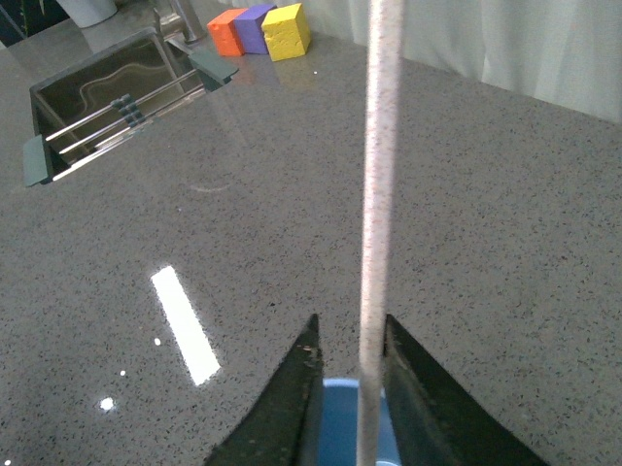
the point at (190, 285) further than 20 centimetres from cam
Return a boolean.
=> True
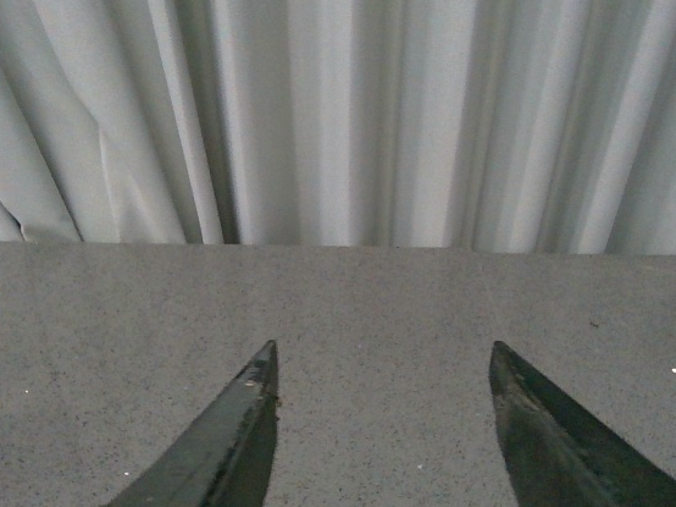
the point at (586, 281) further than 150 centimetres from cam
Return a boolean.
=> False
